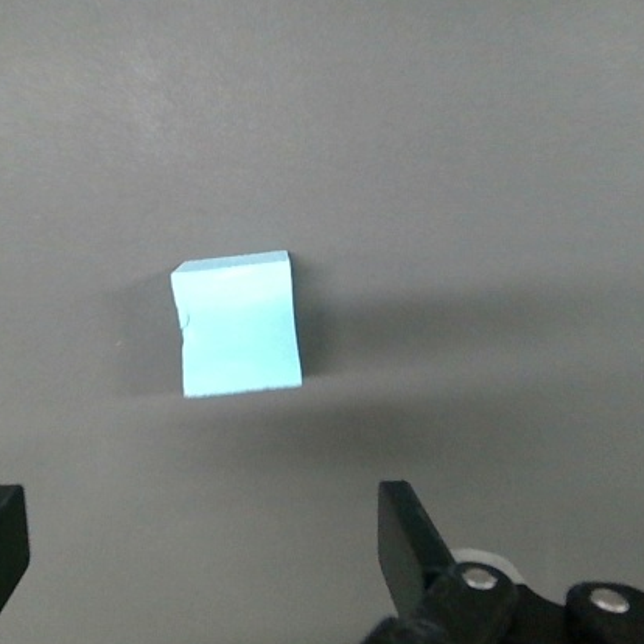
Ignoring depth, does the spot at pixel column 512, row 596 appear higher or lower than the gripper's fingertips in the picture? The spot at pixel column 512, row 596 is lower in the picture.
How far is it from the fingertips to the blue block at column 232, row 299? The separation between the fingertips and the blue block at column 232, row 299 measures 13.7 centimetres.
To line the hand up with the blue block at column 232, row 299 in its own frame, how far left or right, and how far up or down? The in-plane displacement from the gripper axis to the blue block at column 232, row 299 amounts to 0.5 centimetres to the right and 4.9 centimetres up.
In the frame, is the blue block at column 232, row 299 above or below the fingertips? In the frame, the blue block at column 232, row 299 is above the fingertips.
